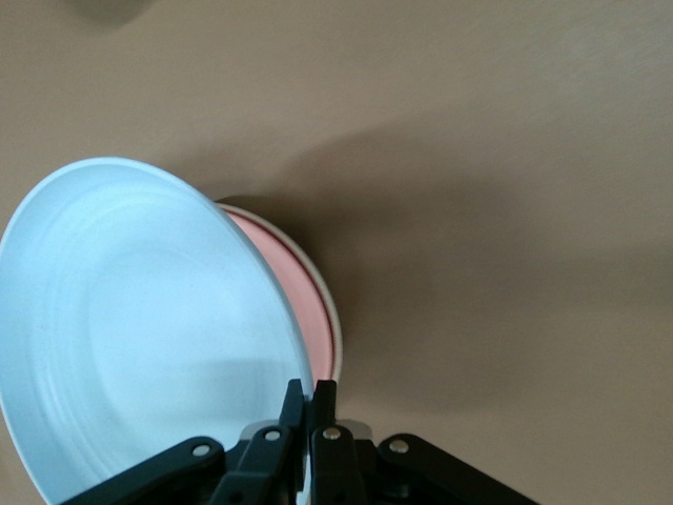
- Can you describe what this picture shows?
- A black gripper is at the bottom edge in front of a light blue round dish, with a pink round dish partly hidden behind it, against a plain tan surface.
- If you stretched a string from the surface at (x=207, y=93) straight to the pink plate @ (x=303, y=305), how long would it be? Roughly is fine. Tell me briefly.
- Roughly 17 centimeters in a straight line.
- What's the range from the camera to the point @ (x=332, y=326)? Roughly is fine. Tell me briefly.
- Maybe 28 centimeters.
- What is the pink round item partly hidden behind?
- It is partly hidden behind the light blue round dish.
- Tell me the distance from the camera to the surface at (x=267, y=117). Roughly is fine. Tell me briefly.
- About 28 centimeters from the camera.
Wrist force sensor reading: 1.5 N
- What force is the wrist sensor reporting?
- 1.5 N
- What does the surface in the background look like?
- It is a plain, smooth beige or tan surface with soft shadows on it.
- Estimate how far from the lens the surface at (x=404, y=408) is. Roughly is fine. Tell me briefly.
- Roughly 30 centimeters.
